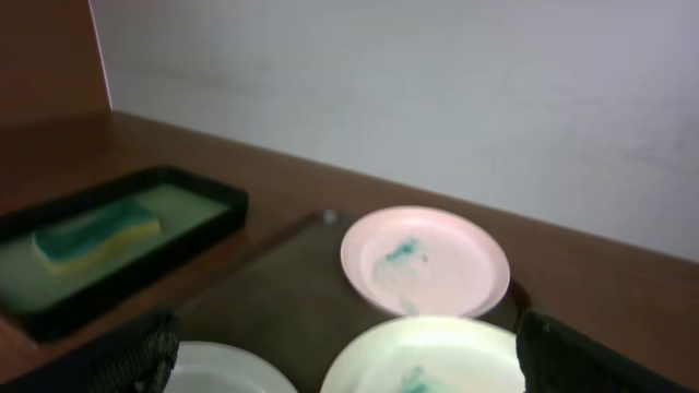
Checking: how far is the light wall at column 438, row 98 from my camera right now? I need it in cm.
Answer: Somewhere near 59.8 cm.
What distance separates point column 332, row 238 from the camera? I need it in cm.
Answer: It's 47.8 cm away.
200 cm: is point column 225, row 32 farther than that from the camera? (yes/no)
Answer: no
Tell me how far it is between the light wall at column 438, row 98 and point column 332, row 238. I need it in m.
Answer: That's roughly 0.306 m.
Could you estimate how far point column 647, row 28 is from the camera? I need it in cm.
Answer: It's roughly 45.6 cm from the lens.
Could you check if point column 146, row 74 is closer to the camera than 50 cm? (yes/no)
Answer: no
